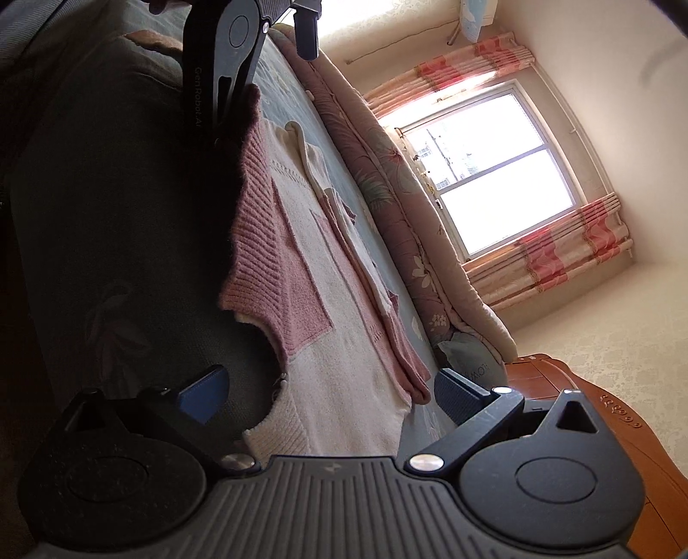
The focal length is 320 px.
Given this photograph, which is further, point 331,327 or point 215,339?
point 331,327

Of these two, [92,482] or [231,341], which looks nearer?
[92,482]

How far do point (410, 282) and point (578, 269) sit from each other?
214.4 cm

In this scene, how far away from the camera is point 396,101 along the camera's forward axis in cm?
239.7

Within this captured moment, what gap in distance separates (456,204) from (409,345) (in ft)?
8.031

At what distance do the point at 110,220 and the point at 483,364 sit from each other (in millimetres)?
1074

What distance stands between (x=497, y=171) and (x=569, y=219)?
78.9cm

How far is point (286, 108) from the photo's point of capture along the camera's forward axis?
1.894 feet

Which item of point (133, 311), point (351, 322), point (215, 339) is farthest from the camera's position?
point (351, 322)

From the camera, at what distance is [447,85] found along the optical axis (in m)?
2.246

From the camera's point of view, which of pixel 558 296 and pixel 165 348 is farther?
pixel 558 296

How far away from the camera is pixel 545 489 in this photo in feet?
0.130

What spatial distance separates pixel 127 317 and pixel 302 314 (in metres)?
0.147

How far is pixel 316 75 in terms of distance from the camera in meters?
1.154

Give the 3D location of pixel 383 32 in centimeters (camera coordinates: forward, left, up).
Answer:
(200.8, -42.7, 222.3)

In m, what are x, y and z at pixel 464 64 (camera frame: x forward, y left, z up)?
(2.186, -1.208, 2.123)

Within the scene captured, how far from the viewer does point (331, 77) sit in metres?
1.159

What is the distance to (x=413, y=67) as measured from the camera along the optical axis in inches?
94.03

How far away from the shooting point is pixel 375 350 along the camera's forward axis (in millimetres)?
381

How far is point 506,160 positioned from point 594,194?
37.42 inches

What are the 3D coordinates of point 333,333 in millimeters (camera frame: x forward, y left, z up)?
(284, -1, -33)

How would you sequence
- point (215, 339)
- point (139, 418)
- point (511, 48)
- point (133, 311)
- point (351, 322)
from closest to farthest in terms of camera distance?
point (139, 418), point (133, 311), point (215, 339), point (351, 322), point (511, 48)

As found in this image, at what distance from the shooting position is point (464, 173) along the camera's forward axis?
257.8cm
